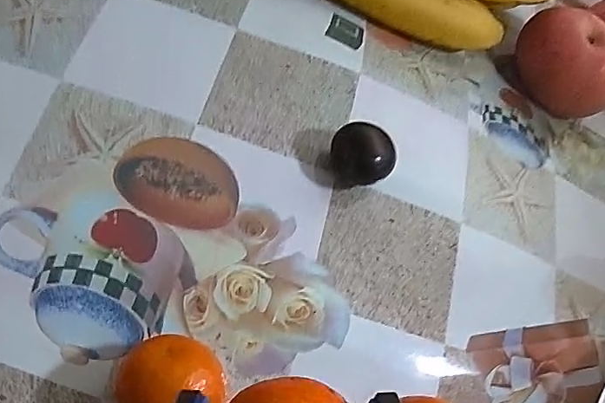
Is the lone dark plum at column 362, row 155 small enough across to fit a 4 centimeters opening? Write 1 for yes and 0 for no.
1

